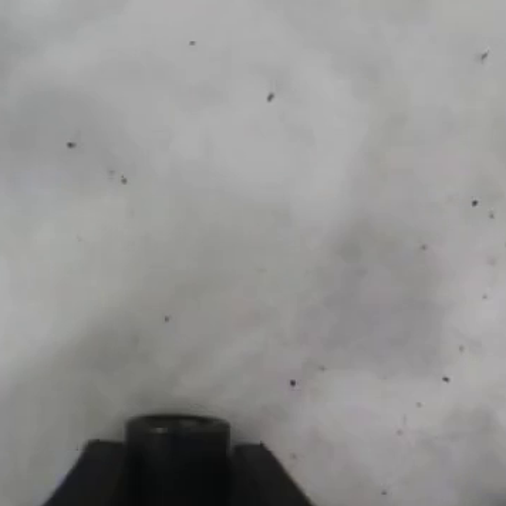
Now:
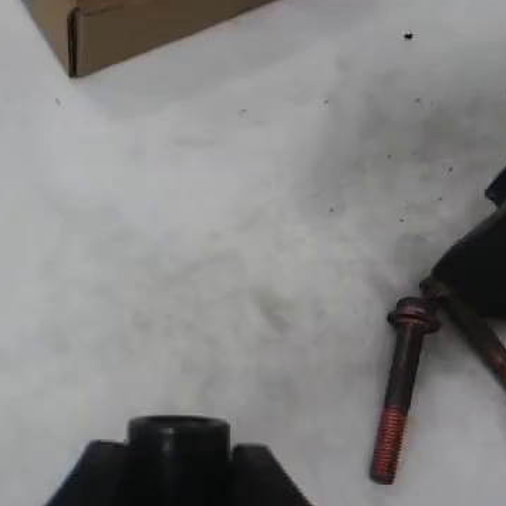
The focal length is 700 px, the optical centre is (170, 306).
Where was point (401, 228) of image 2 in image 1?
[444, 395]
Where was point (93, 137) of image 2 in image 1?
out of view
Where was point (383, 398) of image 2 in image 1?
out of view
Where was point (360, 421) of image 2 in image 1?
out of view
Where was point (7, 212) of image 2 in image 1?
out of view
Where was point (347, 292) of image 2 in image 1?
out of view
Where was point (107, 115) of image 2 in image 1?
out of view
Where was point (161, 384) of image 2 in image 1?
out of view
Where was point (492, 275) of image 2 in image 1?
out of view
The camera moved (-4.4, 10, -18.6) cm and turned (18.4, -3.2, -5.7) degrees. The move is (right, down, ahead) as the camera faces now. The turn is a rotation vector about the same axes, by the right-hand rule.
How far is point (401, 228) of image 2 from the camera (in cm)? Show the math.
Same point in image 1: (444, 395)
Lens distortion: small
Without the rotation = (444, 395) rotated by (-18.4, 3.2, 5.7) degrees = (500, 682)
Shift in y = 682 − 228 = 454 px
Pixels from centre = 682 − 306 = 376 px
Depth = (focal length × move down − pixels from centre × move ahead) / shift = (700 × 10 − 376 × (-18.6)) / 454 = (7000 − (-6993.6)) / 454 = 13993.6 / 454 = 30.8 cm
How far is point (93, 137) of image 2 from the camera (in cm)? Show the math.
Same point in image 1: out of view, so can't triangulate
Depth by eye ≈ 30.3 cm
